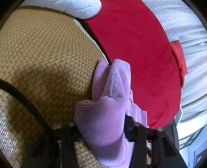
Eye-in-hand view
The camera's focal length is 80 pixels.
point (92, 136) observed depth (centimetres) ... 7
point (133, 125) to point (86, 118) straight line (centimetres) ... 5
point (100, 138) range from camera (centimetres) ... 7
